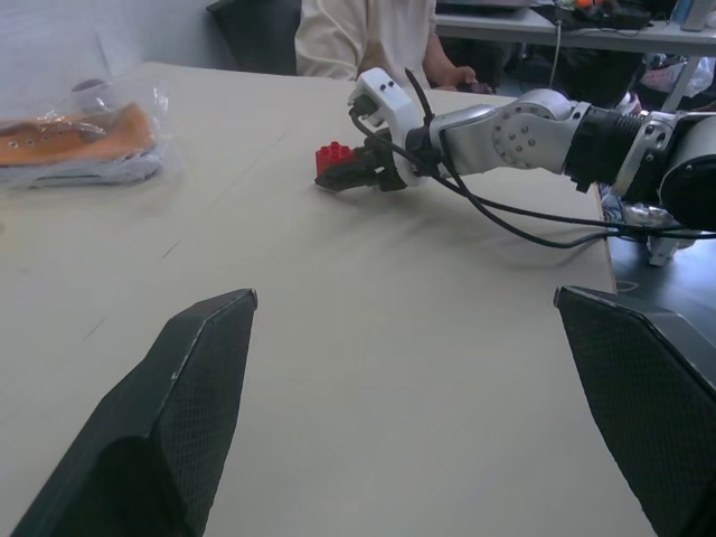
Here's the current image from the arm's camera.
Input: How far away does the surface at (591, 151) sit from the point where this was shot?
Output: 13.1 inches
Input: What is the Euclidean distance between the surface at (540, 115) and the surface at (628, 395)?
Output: 12.2 inches
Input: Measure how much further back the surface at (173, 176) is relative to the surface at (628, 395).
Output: 16.6 inches
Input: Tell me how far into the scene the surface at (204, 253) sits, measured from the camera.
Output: 15.8 inches
